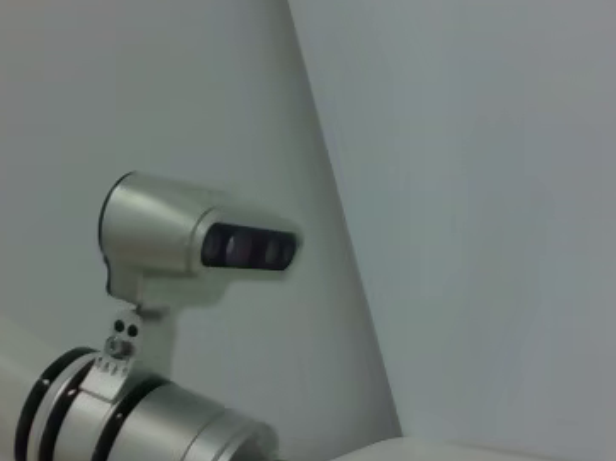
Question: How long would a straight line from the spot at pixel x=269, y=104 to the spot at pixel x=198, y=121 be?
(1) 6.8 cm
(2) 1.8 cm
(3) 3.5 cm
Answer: 1

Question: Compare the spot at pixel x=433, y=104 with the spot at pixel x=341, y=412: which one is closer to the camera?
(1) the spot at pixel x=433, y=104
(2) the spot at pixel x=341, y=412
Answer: 1

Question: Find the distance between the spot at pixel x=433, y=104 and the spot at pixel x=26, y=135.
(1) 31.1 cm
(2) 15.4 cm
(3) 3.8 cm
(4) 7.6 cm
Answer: 1

